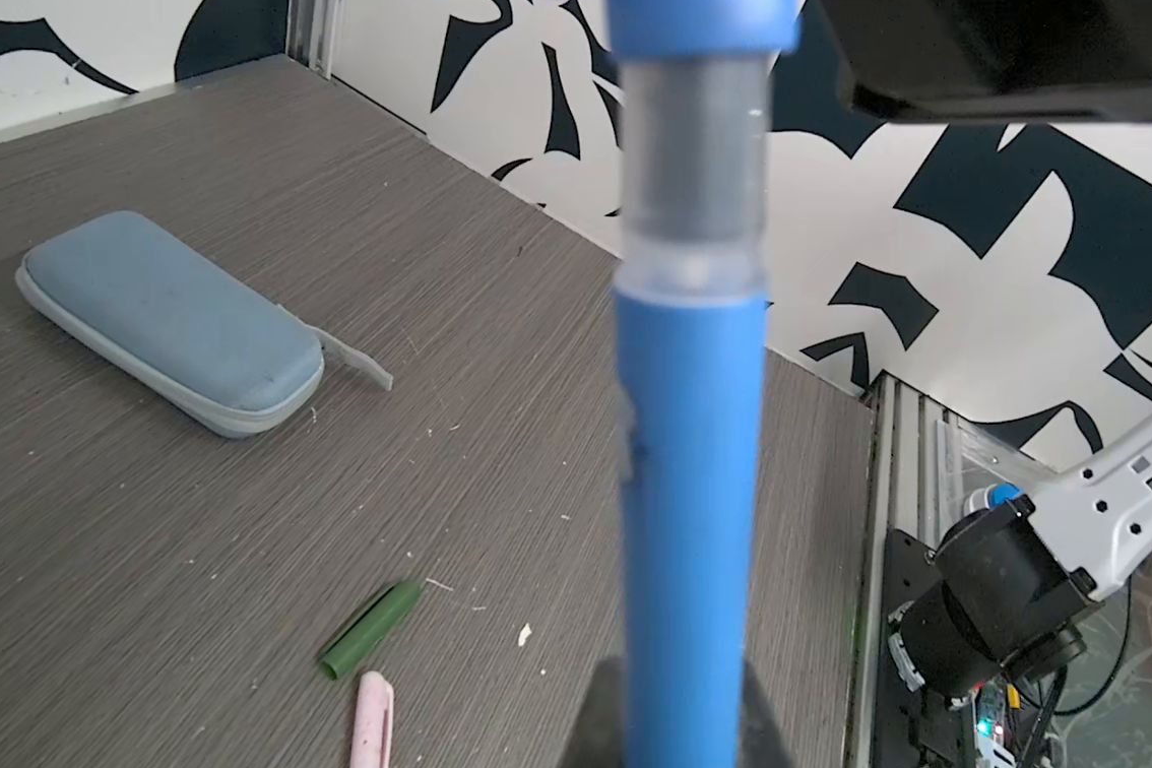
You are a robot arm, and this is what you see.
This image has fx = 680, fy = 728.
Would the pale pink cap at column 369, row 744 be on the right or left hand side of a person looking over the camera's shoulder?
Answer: Left.
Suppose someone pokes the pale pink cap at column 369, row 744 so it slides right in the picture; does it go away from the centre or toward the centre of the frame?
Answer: Toward the centre.
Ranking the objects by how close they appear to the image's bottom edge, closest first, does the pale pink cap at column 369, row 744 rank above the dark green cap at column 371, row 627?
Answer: Yes.
